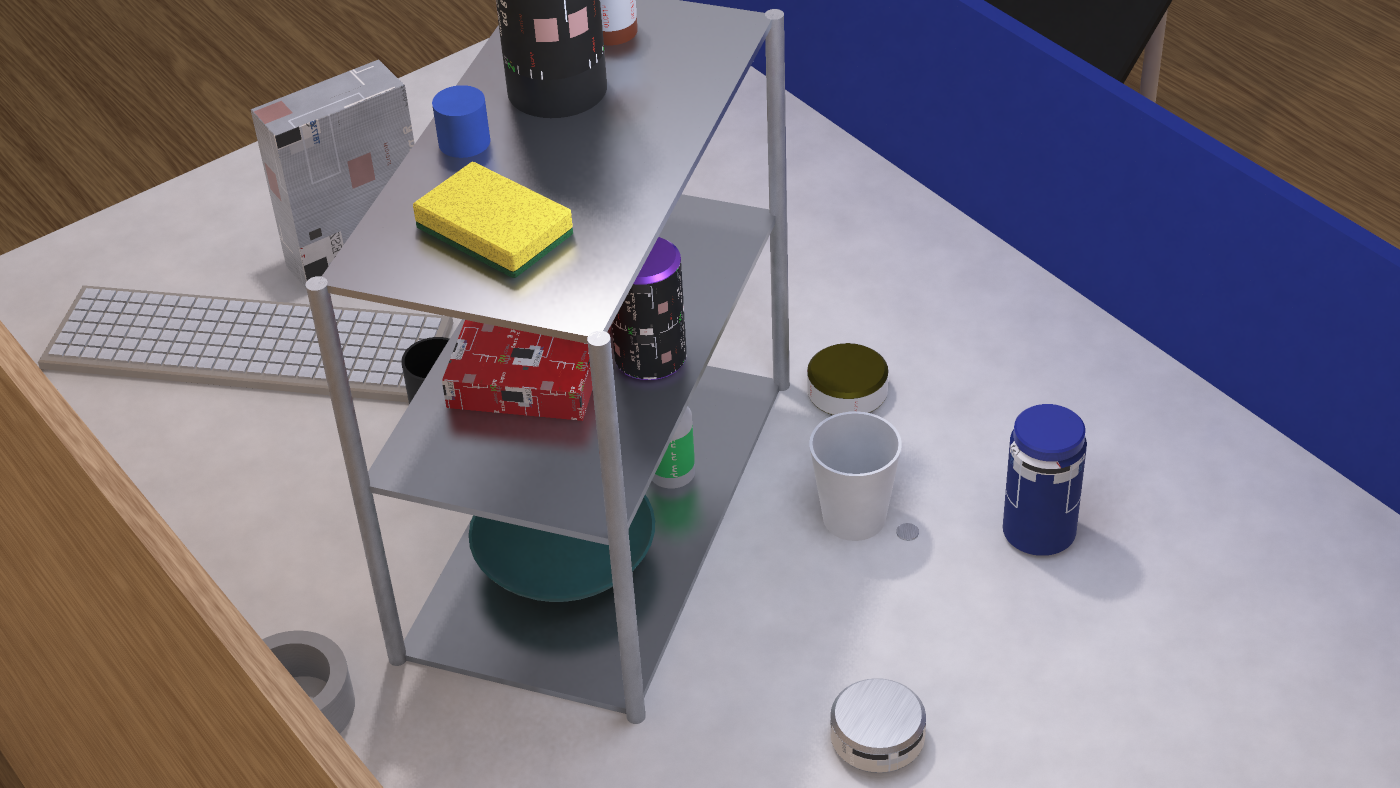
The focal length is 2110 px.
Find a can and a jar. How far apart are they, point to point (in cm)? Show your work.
Can: at (878, 725), depth ≈ 186.4 cm
Jar: at (1044, 479), depth ≈ 197.0 cm
Offset in the image plane ≈ 26.9 cm
Depth offset = 197.0 − 186.4 = 10.6 cm
Distance = √(offset in the image plane² + depth offset²) = √(26.9² + 10.6²) = 28.9 cm
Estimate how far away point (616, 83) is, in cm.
185.2
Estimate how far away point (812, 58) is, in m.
2.551
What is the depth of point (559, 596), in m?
1.971
